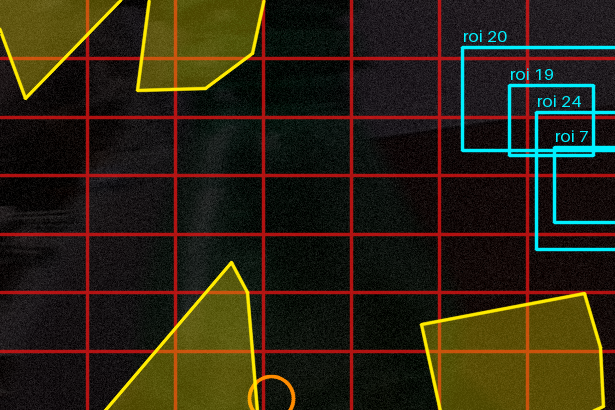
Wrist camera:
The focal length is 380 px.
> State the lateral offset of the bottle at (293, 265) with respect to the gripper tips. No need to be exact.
Roughly 2mm to the left for the bottle at (293, 265).
